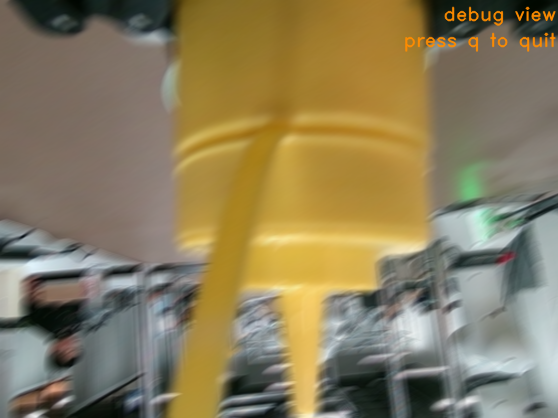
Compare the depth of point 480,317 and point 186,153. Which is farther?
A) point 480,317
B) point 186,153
A) point 480,317
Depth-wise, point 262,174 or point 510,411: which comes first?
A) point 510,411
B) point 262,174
B) point 262,174
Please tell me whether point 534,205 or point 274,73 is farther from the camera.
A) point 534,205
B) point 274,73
A) point 534,205
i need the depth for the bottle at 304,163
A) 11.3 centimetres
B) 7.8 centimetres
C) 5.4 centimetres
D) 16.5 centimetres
B) 7.8 centimetres
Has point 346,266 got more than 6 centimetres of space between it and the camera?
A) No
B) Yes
B) Yes
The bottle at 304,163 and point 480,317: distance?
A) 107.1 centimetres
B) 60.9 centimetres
A) 107.1 centimetres
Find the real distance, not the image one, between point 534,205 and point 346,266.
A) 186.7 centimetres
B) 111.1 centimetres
B) 111.1 centimetres
